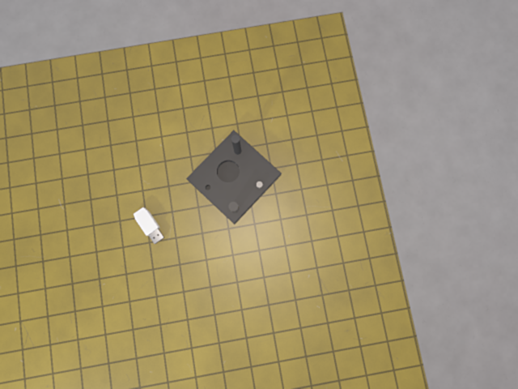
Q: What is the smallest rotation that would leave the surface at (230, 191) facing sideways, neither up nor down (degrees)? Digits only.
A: 90
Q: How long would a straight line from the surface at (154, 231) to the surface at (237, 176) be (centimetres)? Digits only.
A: 10.8
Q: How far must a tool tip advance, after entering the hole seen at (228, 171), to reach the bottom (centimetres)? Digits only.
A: 0.7
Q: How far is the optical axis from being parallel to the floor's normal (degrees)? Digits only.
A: 9
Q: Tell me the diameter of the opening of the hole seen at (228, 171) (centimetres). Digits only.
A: 2.5
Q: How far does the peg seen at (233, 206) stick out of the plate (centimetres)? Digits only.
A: 1.9
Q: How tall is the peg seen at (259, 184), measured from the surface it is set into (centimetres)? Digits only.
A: 0.6
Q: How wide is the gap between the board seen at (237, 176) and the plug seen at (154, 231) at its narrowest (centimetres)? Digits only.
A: 5.4
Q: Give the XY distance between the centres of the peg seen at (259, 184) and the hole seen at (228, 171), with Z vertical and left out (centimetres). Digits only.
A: 3.7
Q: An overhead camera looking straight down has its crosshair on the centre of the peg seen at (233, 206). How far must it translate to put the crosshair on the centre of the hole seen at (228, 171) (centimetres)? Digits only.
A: 4.2
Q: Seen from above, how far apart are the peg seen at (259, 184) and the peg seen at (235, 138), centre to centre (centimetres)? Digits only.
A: 4.5
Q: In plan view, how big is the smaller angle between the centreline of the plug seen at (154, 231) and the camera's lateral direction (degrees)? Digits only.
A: 54
